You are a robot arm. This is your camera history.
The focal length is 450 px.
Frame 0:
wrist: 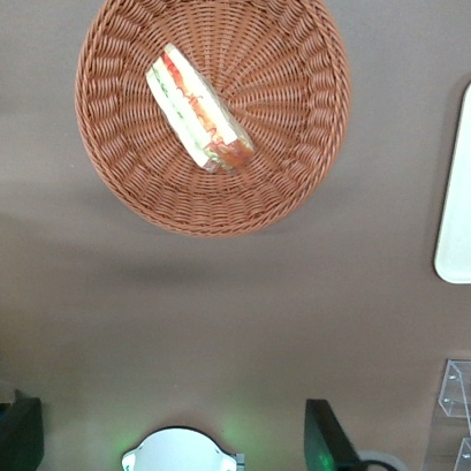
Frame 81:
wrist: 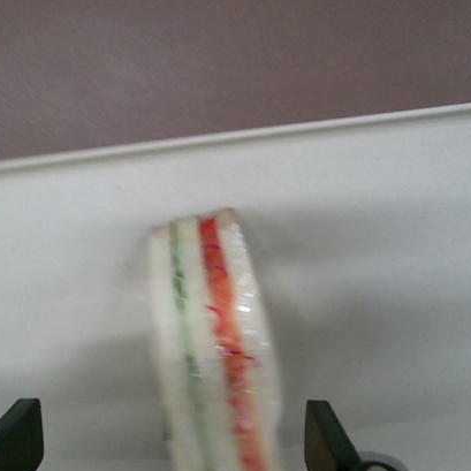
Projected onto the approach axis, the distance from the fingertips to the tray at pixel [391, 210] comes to 9.7 cm.
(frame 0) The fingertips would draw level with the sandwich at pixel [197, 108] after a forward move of 30.3 cm.
